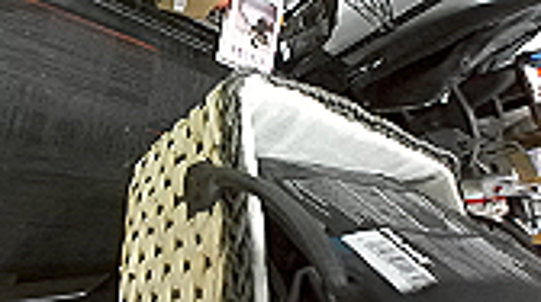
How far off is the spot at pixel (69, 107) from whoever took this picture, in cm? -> Around 68.5 cm.
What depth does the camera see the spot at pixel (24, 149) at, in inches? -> Close to 24.6 in.
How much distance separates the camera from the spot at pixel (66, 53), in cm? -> Somewhere near 70.4 cm.
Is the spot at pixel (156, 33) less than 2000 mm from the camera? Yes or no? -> yes
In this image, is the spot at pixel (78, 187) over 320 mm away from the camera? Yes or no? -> yes
